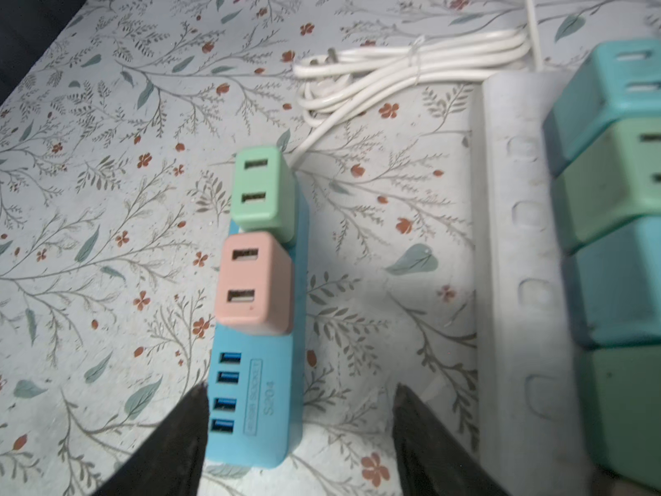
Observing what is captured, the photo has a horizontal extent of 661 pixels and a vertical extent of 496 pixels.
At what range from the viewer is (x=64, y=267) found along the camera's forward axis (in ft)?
0.736

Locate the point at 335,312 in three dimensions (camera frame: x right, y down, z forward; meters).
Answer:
(0.002, 0.040, 0.187)

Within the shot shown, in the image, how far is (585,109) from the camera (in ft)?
0.473

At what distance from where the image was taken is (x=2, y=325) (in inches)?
8.31

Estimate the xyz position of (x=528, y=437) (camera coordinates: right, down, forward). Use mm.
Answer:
(83, 76, 131)

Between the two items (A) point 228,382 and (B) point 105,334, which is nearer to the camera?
(A) point 228,382

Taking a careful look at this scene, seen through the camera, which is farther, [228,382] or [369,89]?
[369,89]

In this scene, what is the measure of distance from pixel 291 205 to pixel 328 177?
0.280 feet

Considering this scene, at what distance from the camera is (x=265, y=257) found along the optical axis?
123 millimetres

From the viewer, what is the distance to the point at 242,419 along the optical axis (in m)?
0.144

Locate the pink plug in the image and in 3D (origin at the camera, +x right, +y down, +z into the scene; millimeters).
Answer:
[253, 284], at (-34, 15, 119)

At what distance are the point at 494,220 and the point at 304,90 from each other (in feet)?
0.541

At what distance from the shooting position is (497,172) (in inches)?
6.92

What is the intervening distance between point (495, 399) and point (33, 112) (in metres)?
0.534

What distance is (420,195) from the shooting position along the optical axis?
21.0cm

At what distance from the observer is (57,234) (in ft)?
0.781

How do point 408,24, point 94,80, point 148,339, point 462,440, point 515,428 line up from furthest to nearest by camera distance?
point 94,80, point 408,24, point 148,339, point 462,440, point 515,428

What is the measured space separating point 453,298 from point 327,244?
0.087 metres

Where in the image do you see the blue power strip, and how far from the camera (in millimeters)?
[274, 438], 139 millimeters
